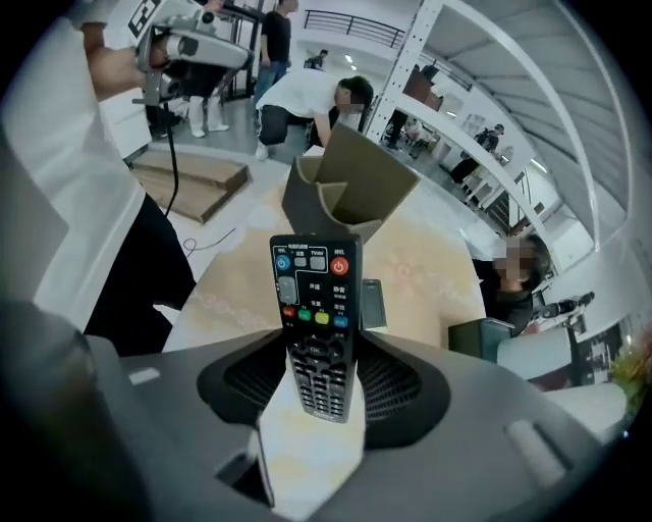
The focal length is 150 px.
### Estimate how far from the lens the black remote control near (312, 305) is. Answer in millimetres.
Somewhere near 85 millimetres.

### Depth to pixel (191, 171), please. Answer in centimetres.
Roughly 110.3 centimetres.

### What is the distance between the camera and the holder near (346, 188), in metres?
Approximately 0.206 metres.

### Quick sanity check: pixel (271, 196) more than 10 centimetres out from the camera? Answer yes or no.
yes

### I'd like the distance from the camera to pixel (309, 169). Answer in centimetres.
The camera is 23.9 centimetres from pixel (309, 169).

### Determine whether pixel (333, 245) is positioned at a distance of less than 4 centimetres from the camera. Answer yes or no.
no

